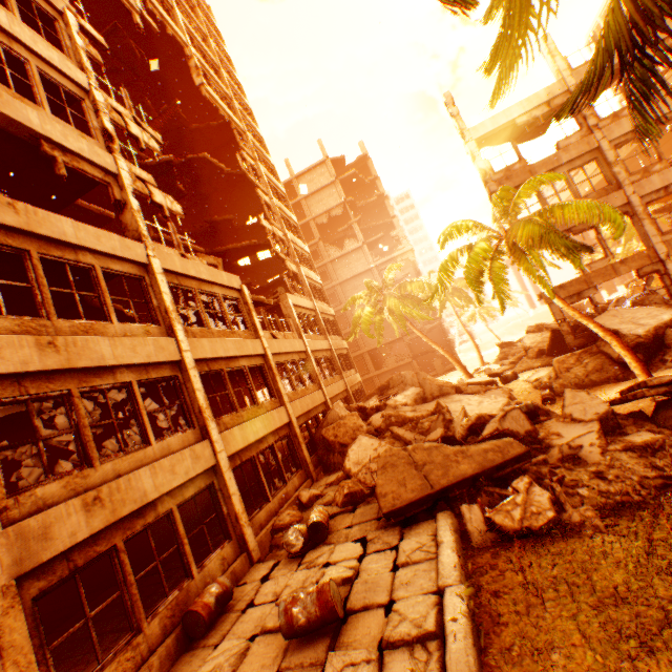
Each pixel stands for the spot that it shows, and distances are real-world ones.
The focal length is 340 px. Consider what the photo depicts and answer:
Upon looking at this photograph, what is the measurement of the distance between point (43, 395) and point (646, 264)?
21944 mm

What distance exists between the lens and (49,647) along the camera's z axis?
486cm

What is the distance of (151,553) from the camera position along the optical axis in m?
11.9

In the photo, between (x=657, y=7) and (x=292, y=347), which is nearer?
(x=657, y=7)

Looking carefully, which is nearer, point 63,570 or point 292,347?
point 63,570

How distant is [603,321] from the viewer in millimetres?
14500

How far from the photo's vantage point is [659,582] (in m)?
4.27

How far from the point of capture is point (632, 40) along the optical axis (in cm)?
323

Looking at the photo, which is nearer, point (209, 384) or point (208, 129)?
point (209, 384)

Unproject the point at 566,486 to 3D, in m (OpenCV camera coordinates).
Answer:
(5.17, 3.38, 7.54)

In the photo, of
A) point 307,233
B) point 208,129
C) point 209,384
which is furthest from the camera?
point 307,233

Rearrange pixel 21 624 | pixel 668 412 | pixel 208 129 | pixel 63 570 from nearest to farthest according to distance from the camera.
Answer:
pixel 21 624 → pixel 63 570 → pixel 668 412 → pixel 208 129

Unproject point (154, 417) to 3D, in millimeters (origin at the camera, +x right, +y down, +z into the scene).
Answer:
(-9324, 4189, 17297)

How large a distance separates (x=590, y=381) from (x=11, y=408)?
19631mm

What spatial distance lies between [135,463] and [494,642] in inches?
274

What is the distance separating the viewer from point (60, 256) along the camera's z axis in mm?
7410

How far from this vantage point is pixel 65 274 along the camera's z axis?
920cm

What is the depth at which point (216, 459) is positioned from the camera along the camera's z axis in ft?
29.9

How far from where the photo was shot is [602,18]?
53.8 m

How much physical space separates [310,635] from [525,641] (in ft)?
10.5

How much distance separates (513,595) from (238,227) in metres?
28.1

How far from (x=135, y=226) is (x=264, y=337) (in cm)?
636

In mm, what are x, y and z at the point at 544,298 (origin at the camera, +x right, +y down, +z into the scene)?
(10284, -1839, 16578)
